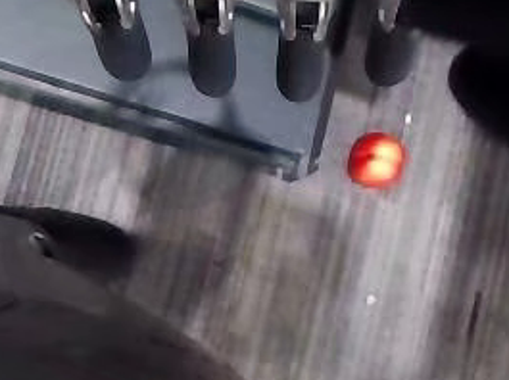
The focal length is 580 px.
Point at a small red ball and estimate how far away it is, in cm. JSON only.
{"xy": [377, 156], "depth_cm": 54.4}
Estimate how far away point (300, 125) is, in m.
0.463
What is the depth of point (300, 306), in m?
0.568
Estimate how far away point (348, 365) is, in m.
0.578
